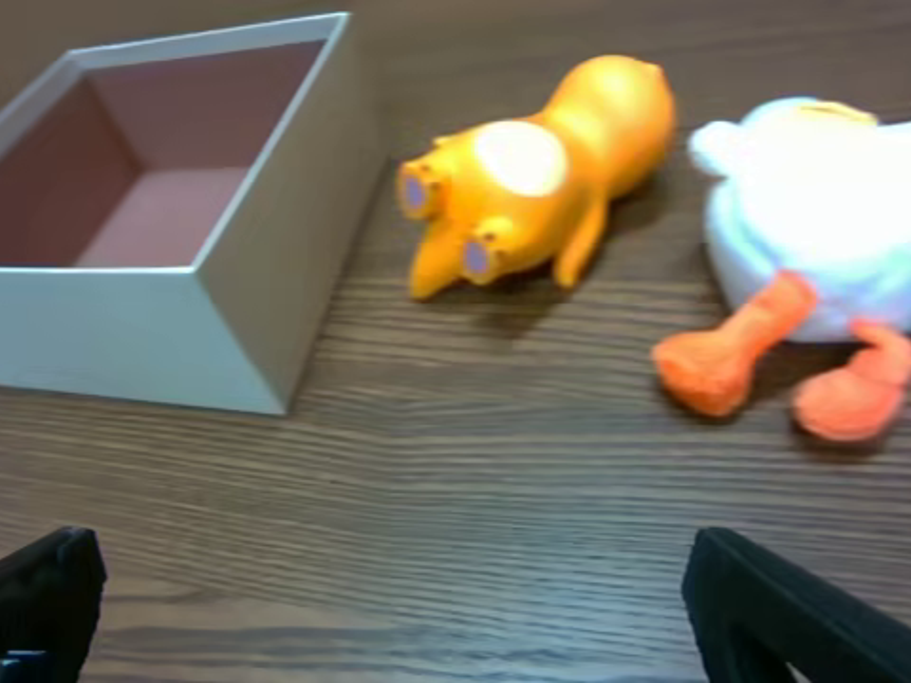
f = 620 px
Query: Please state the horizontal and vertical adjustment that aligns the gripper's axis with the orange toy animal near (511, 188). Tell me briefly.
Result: Just 4.9 cm to the right and 2.4 cm up.
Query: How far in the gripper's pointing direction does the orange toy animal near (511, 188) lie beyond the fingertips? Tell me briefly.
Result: Still 17.7 cm.
